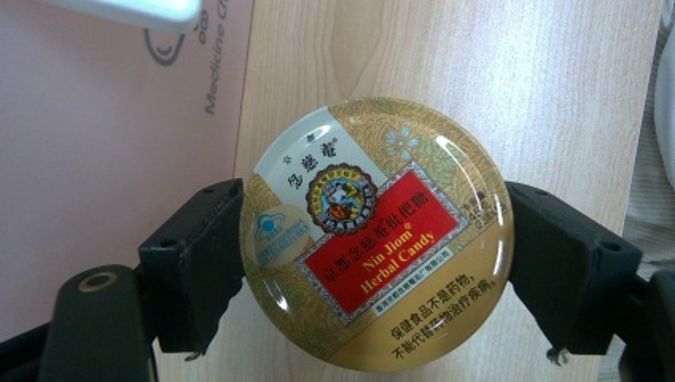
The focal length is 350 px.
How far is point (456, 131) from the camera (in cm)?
8.1
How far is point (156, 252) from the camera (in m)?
0.065
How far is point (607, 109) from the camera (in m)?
0.148
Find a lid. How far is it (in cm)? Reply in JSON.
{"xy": [378, 217], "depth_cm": 8.3}
